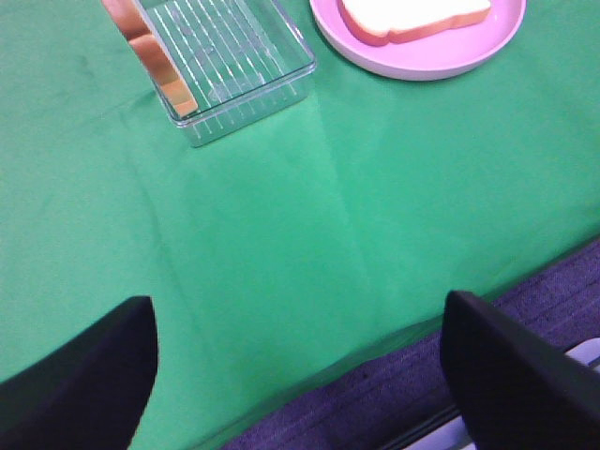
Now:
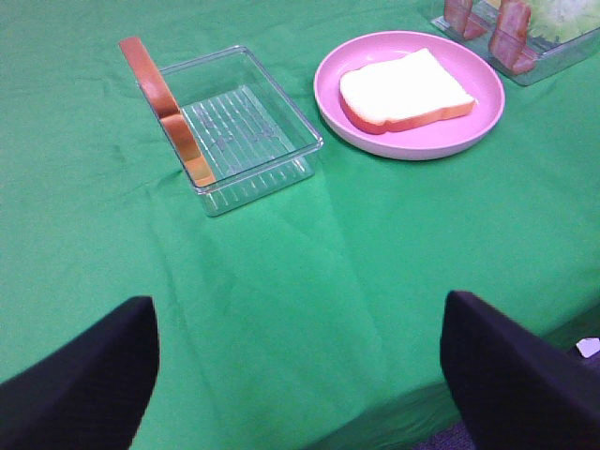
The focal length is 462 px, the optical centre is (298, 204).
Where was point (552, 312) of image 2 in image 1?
[547, 252]
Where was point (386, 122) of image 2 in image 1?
[389, 33]
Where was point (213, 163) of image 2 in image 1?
[193, 82]
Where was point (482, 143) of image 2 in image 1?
[493, 59]
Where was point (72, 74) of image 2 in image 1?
out of view
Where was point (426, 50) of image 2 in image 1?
out of view
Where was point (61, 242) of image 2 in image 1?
[33, 174]
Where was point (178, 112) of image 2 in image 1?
[148, 30]
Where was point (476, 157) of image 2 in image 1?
[486, 76]
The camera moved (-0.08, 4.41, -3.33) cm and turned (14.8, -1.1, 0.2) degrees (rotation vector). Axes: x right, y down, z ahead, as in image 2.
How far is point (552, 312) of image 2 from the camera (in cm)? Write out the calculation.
In image 1: (547, 252)
Lens distortion: small
Without the rotation = (547, 252) rotated by (-14.8, 1.1, -0.2) degrees = (575, 379)
Parallax in y = 379 − 312 = 67 px
Pixels from centre = 379 − 204 = 175 px
Depth = (focal length × move down − pixels from centre × move ahead) ÷ parallax = (462 × 4.41 − 175 × (-3.33)) ÷ 67 = (2037.42 − (-582.75)) ÷ 67 = 2620.17 ÷ 67 = 39.1 cm
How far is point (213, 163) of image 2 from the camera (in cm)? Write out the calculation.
In image 1: (193, 82)
Lens distortion: small
Without the rotation = (193, 82) rotated by (-14.8, 1.1, -0.2) degrees = (205, 205)
Parallax in y = 205 − 163 = 42 px
Pixels from centre = 205 − 204 = 1 px
Depth = (focal length × move down − pixels from centre × move ahead) ÷ parallax = (462 × 4.41 − 1 × (-3.33)) ÷ 42 = (2037.42 − (-3.33)) ÷ 42 = 2040.75 ÷ 42 = 48.6 cm
